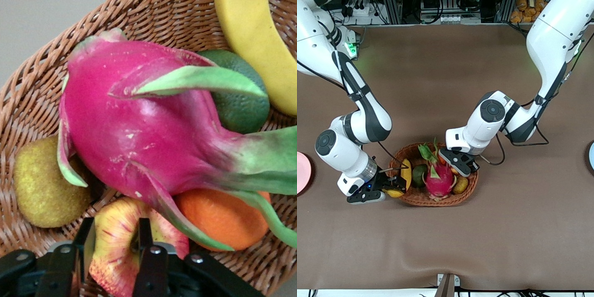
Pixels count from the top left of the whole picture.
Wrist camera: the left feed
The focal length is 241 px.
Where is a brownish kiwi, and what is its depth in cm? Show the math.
Pixel: (46, 188)
Edge pixels: (18, 151), (78, 217)
Apparent size = sqrt((78 - 18)^2 + (217 - 151)^2) = 89 px
Real size ≈ 6.5 cm
Depth = focal length * real size / apparent size = 241 * 6.5 / 89 = 17.6 cm
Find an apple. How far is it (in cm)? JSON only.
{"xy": [117, 237], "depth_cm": 15.0}
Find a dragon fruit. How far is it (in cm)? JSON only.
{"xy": [142, 137], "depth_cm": 13.0}
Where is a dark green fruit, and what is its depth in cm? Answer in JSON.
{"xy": [241, 102], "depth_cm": 17.5}
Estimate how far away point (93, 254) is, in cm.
14.9
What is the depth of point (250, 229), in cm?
15.9
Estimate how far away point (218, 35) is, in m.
0.239
